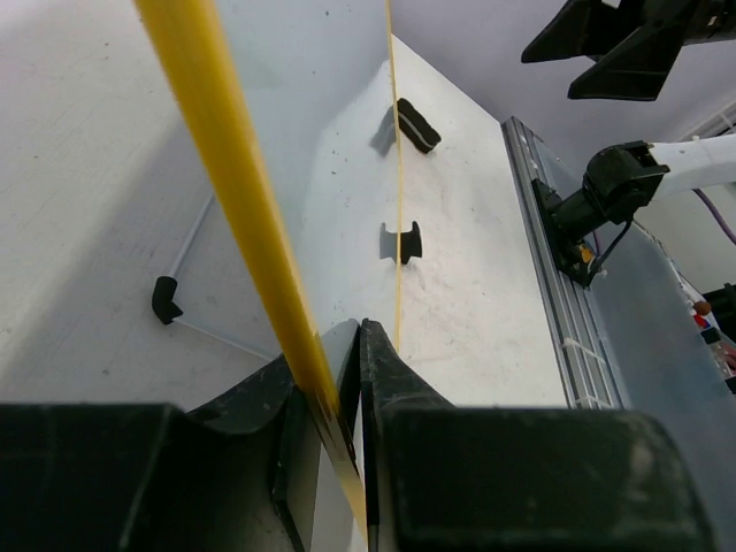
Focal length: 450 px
The image puts the point at column 568, row 107 at a depth of 0.85 m.
For the point at column 648, row 355 versus the point at column 224, row 481, the deeper object is the point at column 648, row 355.
From the viewpoint of this photo, the point at column 725, row 275 is 2.54 m away.
Along the camera's viewing axis, the point at column 419, row 122 is 0.54 m out.
Between the point at column 689, row 297 and the point at column 244, row 418, the one that lies farther from the camera is the point at column 689, row 297.
